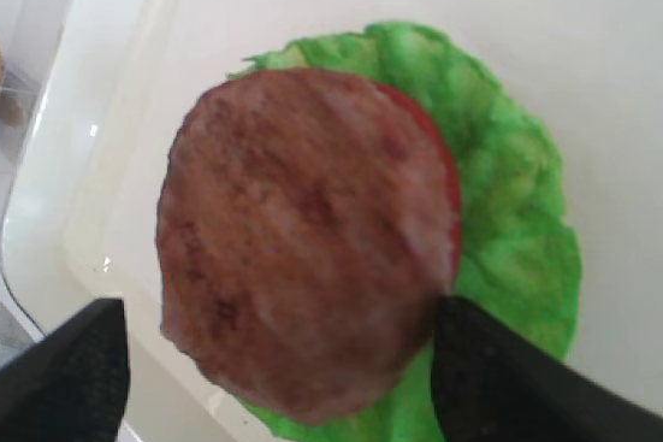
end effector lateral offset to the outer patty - Right: 0.005 m
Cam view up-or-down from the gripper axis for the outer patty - Up
